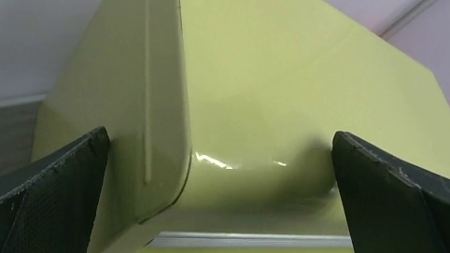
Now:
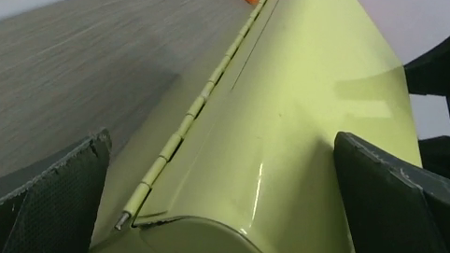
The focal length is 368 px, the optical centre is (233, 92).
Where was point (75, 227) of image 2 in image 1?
on the gripper
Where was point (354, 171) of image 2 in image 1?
on the gripper
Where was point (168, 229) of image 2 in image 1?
moved
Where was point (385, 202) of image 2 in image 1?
on the gripper
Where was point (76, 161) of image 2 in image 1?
on the gripper
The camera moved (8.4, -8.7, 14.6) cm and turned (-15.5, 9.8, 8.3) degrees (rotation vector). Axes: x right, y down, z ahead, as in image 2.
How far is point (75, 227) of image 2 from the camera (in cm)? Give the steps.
Match in image 1: it moves with the camera, so can't triangulate
Depth by eye ≈ 11.5 cm
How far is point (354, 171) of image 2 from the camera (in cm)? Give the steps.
Match in image 1: it moves with the camera, so can't triangulate
Depth by eye ≈ 12.5 cm
